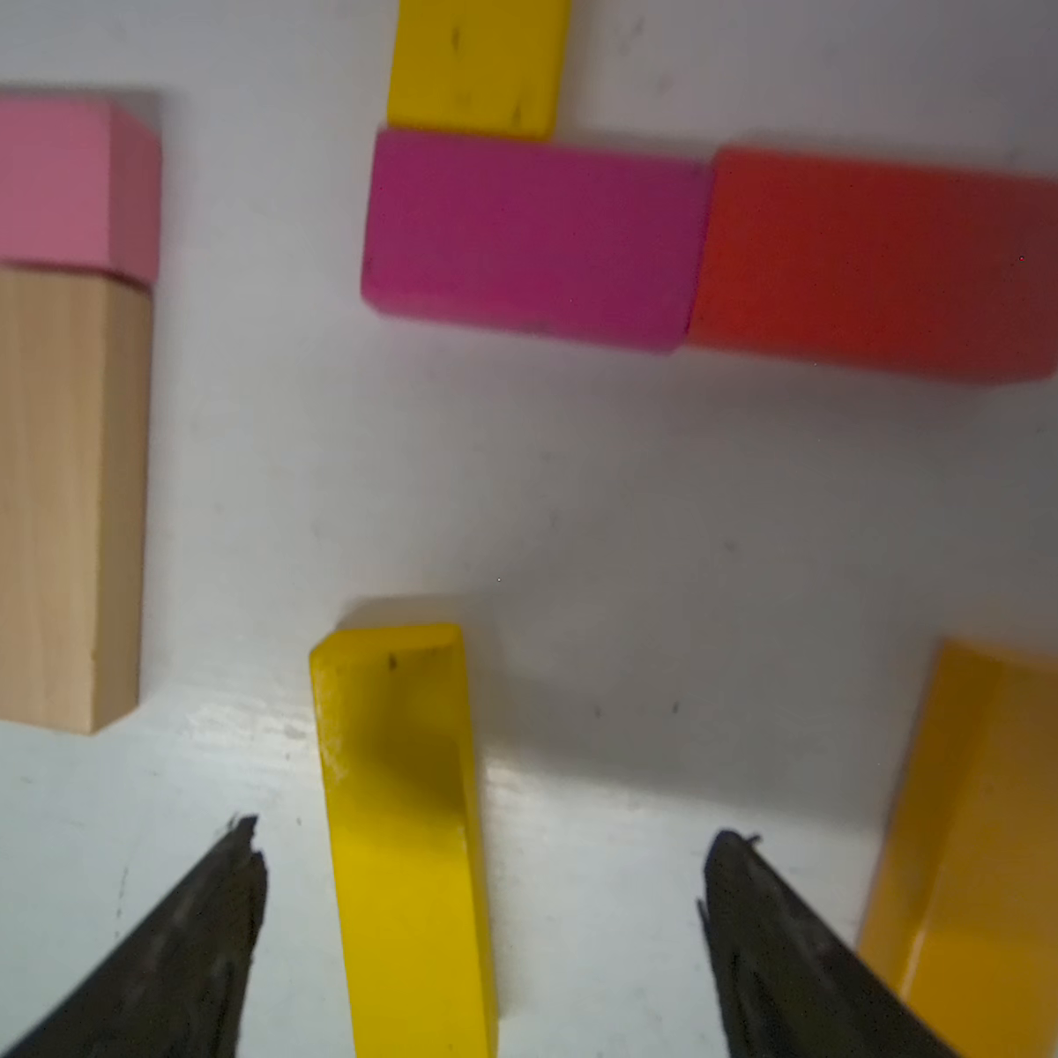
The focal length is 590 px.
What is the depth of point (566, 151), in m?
0.105
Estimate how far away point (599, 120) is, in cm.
11.7
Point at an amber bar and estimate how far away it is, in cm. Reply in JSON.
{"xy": [1001, 825], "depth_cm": 10.7}
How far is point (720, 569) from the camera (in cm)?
12.0
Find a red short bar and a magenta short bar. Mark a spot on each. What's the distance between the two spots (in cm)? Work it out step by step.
Red short bar: pixel (890, 265), depth ~ 9.9 cm
Magenta short bar: pixel (525, 239), depth ~ 10.7 cm
Gap in the image plane ~ 6.1 cm
Depth gap = 10.7 - 9.9 = 0.8 cm
Distance = sqrt(gap in the image plane**2 + depth gap**2) = sqrt(6.1**2 + 0.8**2) = 6.2 cm
